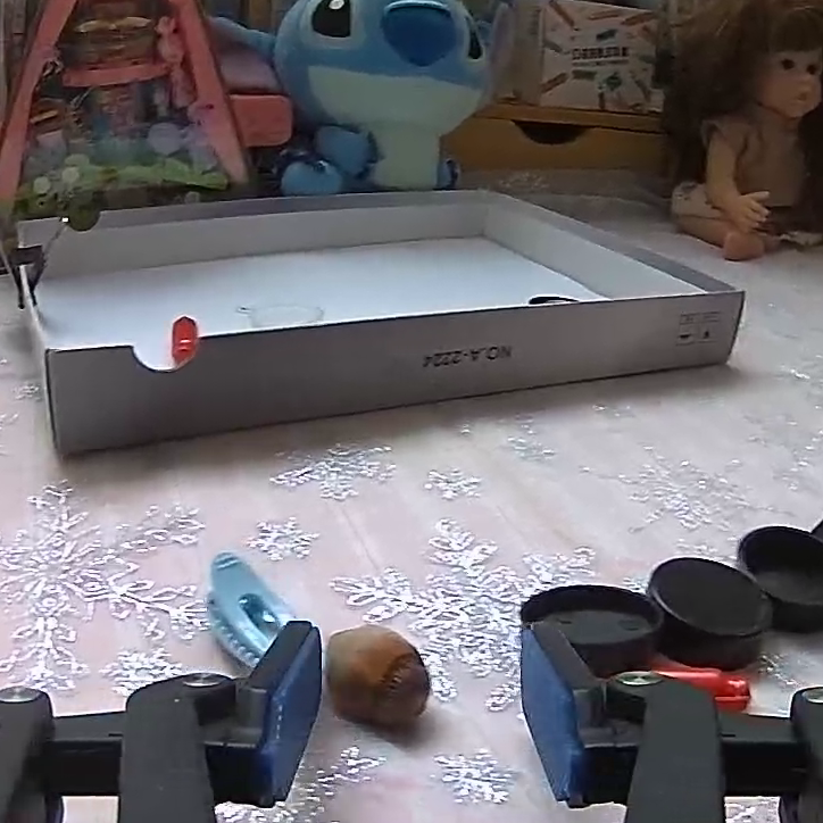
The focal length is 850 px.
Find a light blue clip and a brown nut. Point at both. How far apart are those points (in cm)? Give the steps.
Light blue clip: pixel (246, 615), depth ≈ 18.6 cm
Brown nut: pixel (377, 682), depth ≈ 16.7 cm
Offset across the image ≈ 3.2 cm
Depth offset = 18.6 - 16.7 = 1.9 cm
Straight-line distance = √(offset across the image² + depth offset²) = √(3.2² + 1.9²) = 3.7 cm
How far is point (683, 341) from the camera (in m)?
0.365
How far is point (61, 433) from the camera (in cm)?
25.1
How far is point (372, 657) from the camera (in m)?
0.170
